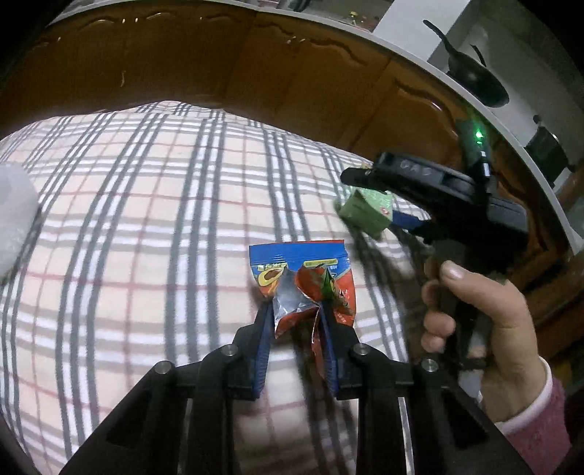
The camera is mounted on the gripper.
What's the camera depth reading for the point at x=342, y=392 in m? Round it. 0.06 m
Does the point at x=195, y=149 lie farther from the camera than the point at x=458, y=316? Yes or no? yes
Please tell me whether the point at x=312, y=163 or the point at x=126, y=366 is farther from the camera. the point at x=312, y=163
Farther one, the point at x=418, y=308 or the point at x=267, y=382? the point at x=418, y=308
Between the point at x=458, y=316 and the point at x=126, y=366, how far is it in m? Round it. 0.22 m
